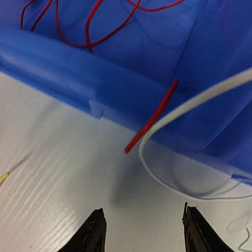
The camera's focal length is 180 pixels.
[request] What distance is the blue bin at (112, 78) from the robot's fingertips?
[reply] 0.077 metres
